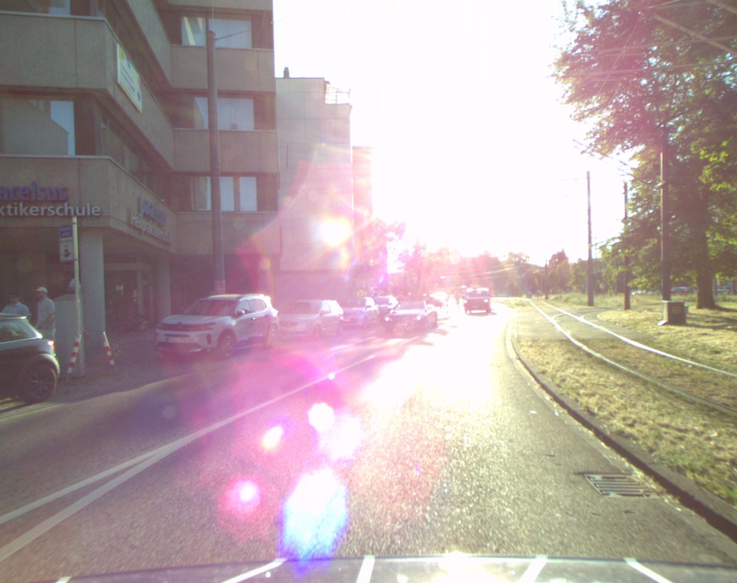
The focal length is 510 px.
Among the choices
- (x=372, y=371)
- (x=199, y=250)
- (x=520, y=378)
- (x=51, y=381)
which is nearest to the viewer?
(x=51, y=381)

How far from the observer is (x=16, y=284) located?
21.0 metres

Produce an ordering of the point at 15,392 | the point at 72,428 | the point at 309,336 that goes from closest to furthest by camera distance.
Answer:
the point at 72,428 < the point at 15,392 < the point at 309,336

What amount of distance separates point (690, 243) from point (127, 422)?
71.5 feet

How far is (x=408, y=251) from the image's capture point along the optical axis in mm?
60621

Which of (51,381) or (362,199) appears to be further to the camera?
(362,199)

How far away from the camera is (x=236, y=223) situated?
79.6 feet

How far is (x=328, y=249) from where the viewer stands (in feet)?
130

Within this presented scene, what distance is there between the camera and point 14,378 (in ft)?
24.6

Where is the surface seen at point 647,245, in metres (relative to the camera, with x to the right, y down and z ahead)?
(13.64, -2.21, 24.80)

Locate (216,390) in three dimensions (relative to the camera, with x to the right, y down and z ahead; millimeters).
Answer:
(-2777, 1821, 9272)

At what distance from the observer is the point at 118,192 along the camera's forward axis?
1540cm

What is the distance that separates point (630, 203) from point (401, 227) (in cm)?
3566

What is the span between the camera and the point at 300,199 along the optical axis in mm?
39668

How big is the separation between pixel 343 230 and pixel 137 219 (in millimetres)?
23638

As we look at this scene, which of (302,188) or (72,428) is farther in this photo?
(302,188)

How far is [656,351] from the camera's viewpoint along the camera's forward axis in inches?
512

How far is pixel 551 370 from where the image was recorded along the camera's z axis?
33.7 feet

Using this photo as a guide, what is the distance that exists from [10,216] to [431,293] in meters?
51.4

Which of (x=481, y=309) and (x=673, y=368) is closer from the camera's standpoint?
(x=673, y=368)

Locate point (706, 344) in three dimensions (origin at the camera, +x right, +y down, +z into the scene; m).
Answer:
(8.72, 1.37, 13.04)

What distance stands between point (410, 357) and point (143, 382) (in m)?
6.45

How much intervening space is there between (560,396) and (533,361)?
3.97 m
